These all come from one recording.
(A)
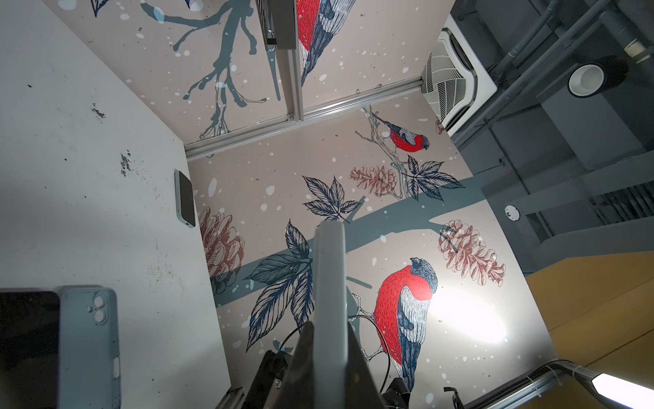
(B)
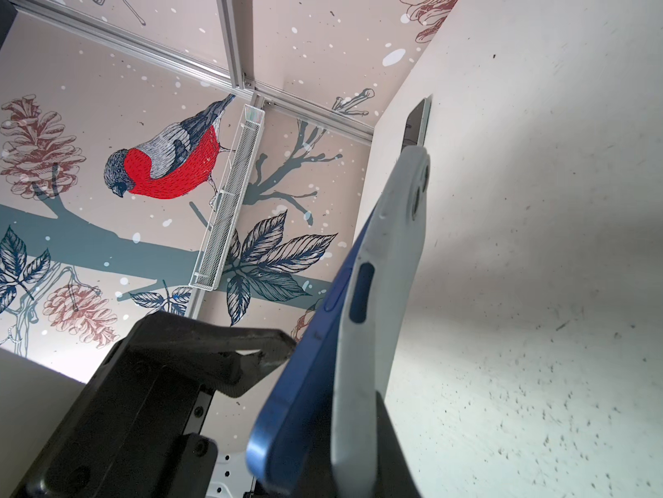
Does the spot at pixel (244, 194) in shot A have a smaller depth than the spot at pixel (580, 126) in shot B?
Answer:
Nope
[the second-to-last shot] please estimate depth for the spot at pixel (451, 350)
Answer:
Around 69.5 centimetres
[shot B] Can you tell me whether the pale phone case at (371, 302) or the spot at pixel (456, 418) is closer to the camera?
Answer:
The pale phone case at (371, 302)
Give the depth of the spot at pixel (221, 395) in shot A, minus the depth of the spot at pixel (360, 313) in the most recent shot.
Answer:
45.6 centimetres
